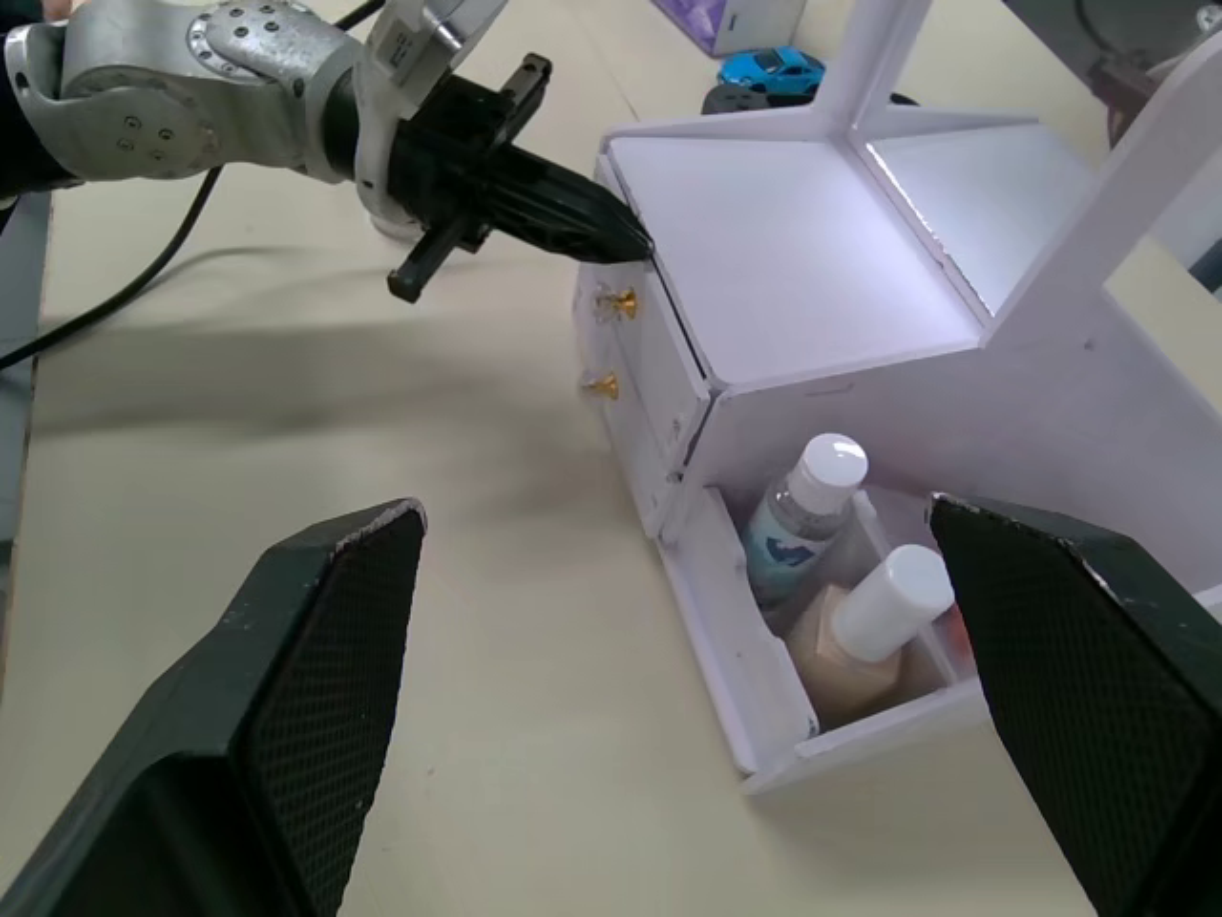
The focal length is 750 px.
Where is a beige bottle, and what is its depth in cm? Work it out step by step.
Pixel: (850, 635)
Opposite edges: (828, 584), (901, 666)
Apparent size = sqrt((901 - 828)**2 + (666 - 584)**2) = 110 px
Physical size ~ 3.7 cm
Distance from the camera = focal length * physical size / apparent size = 750 * 3.7 / 110 = 25.2 cm
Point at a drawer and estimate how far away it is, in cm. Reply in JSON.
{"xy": [770, 725], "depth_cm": 27.9}
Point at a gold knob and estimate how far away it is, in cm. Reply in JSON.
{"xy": [604, 386], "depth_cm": 37.6}
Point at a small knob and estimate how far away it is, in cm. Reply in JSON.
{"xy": [608, 304], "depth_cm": 35.3}
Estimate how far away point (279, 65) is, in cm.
29.0
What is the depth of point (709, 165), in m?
0.351
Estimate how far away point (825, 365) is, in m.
0.277
